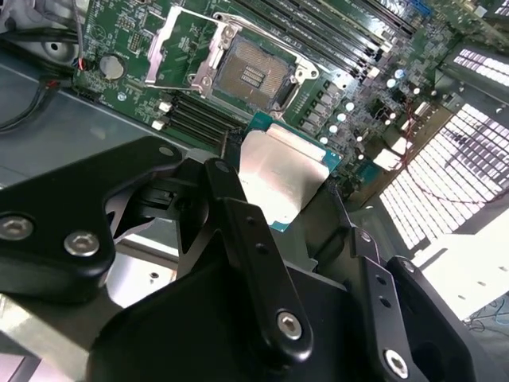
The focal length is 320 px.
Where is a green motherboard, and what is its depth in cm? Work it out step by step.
Location: (338, 69)
Edge pixels: (76, 86), (433, 86)
Size in the image = 433 - 76 = 357 px
True size ≈ 32.9 cm
Distance from the camera = focal length * true size / size in the image = 320 * 32.9 / 357 = 29.5 cm
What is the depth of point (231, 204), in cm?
9.2
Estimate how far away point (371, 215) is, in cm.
30.6
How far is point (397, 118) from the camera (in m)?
0.307
